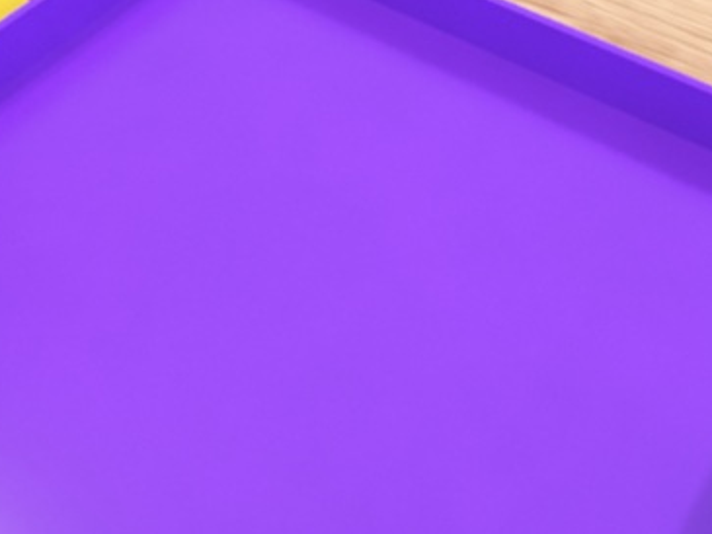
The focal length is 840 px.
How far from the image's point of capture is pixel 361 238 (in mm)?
253

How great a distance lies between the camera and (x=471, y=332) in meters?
0.235

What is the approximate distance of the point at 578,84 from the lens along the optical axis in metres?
0.293

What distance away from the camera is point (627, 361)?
23.1 cm

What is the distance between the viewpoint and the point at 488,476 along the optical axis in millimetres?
209

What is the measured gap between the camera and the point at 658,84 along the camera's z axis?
27.5cm

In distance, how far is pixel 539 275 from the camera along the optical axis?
24.7 centimetres

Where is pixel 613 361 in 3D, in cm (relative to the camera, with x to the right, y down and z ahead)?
(6.9, 2.6, 23.1)

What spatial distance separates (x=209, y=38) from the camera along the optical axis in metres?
0.305

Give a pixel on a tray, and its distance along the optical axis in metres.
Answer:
(262, 386), 0.221 metres
